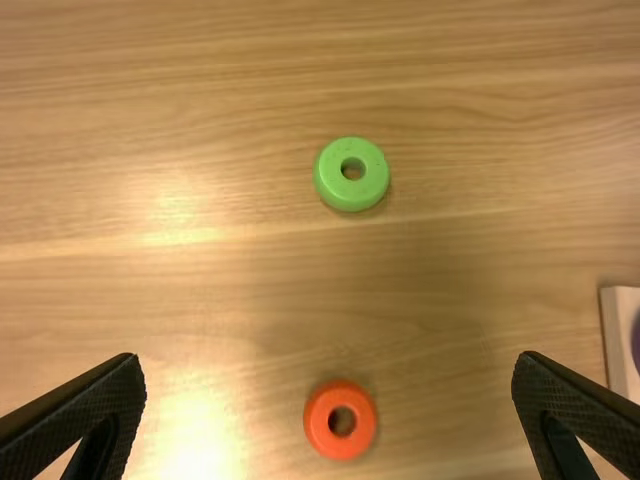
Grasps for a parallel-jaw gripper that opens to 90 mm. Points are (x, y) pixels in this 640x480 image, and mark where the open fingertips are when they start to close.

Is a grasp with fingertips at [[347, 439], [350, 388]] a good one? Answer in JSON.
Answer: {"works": false, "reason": "too_narrow"}

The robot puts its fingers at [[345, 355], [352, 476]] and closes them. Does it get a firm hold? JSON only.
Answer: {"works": true}

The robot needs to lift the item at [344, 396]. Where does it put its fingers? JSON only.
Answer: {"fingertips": [[292, 448], [379, 382]]}

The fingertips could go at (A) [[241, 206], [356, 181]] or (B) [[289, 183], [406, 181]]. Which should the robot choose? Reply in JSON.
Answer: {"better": "B", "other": "finger_hits_object"}

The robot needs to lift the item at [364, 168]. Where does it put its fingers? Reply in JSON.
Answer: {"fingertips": [[300, 160], [398, 197]]}

